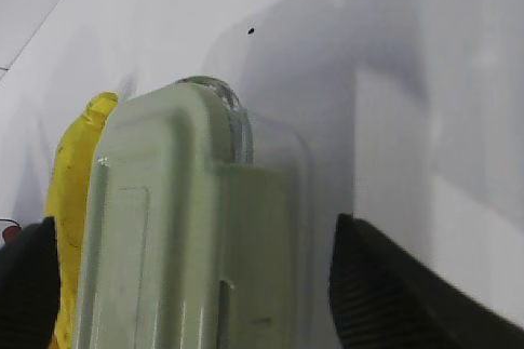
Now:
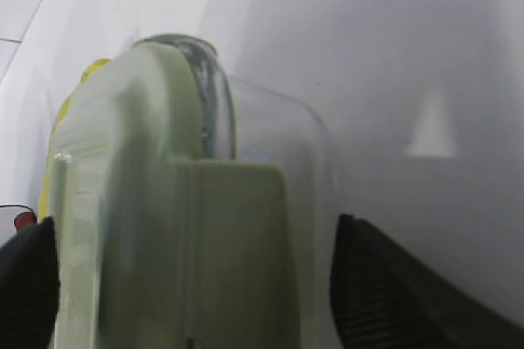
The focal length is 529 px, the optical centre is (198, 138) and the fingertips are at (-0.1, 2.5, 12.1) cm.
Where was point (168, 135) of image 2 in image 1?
[208, 146]
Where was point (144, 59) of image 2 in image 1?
[186, 94]
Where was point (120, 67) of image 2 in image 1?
[162, 98]
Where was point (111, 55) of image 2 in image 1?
[113, 90]
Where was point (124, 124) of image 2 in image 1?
[172, 138]
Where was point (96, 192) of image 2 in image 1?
[141, 187]
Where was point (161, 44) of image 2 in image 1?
[197, 84]
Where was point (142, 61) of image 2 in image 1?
[184, 94]
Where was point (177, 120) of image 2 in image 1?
[215, 136]
